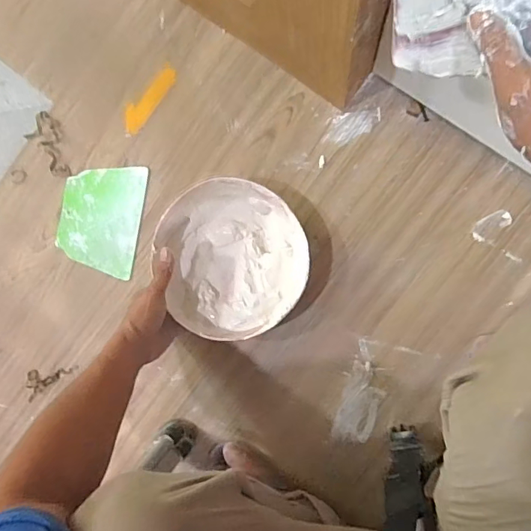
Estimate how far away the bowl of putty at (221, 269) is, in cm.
64.4
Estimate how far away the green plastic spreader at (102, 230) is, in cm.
72.6
